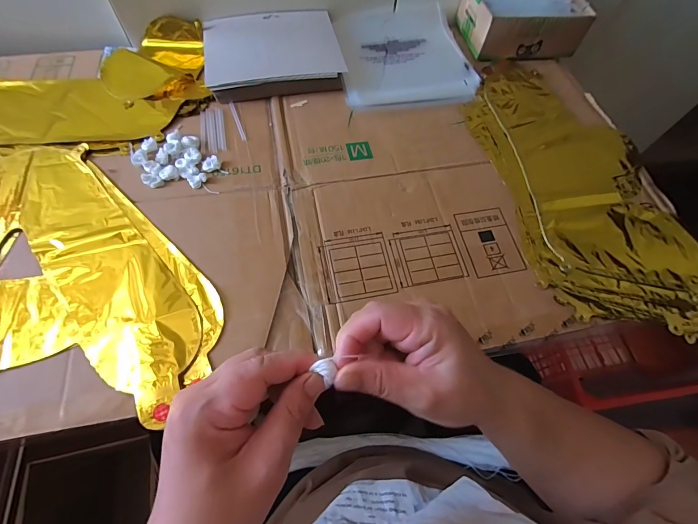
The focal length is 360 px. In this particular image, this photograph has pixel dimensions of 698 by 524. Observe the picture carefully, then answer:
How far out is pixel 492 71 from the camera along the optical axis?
0.605 m

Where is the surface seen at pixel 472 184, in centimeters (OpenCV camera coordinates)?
(17.0, -10.8, 49.0)

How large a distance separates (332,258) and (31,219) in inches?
14.38

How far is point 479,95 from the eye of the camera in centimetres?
57.4

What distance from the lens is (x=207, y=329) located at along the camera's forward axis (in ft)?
1.248

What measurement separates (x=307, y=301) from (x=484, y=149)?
34.6cm

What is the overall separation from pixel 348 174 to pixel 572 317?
32.6 cm

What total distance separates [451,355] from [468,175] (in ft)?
1.153

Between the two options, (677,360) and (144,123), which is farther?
(677,360)

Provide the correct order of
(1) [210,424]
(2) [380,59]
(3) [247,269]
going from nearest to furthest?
(1) [210,424] < (3) [247,269] < (2) [380,59]

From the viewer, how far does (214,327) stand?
0.382 m

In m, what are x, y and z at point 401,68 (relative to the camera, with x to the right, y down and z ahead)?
(0.088, -0.326, 0.589)

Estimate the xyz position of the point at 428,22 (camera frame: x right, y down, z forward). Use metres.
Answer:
(0.143, -0.437, 0.634)

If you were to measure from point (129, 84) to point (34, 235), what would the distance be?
27.3 centimetres

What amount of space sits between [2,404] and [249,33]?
58.8cm

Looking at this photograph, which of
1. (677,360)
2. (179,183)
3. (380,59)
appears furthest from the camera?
(677,360)

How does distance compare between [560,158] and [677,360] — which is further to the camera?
[677,360]

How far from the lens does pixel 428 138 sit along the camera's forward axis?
52.1 centimetres

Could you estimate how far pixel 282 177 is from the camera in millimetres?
478

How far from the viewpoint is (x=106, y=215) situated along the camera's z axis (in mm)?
430

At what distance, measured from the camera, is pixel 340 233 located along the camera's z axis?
1.459 ft

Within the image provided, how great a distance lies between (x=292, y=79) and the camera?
552mm
